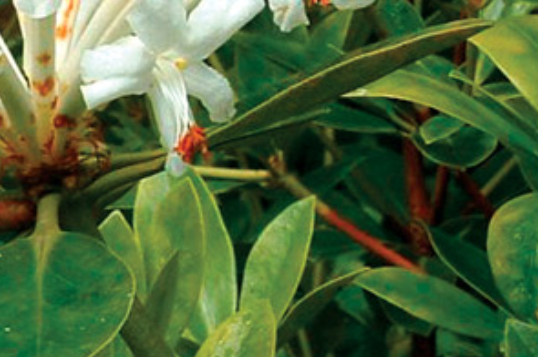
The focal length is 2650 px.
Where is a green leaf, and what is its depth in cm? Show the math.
Location: (341, 79)
Edge pixels: (210, 141), (480, 20)
Apparent span = sqrt((480 - 210)^2 + (141 - 20)^2) = 296 px
Physical span ≈ 5.0 cm
Distance from the camera = focal length * physical span / apparent span = 2650 * 5.0 / 296 = 44.8 cm
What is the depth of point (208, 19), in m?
0.459
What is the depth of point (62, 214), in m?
0.476
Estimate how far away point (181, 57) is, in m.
0.460
